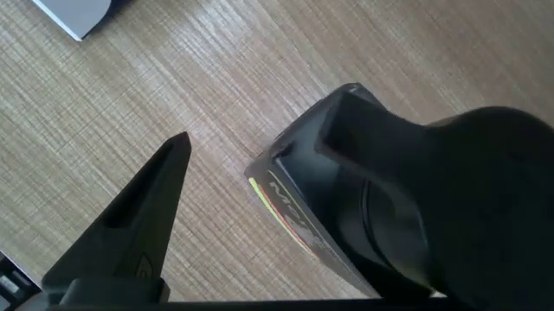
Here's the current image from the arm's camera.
The point at 276,128 lies at roughly 6.7 inches from the camera.
Looking through the camera, the point at 202,152 is about 6.5 inches away.
The camera is separated from the point at 207,17 by 6.6 inches.
The distance from the camera to the point at 15,29 comes out to 6.1 inches.
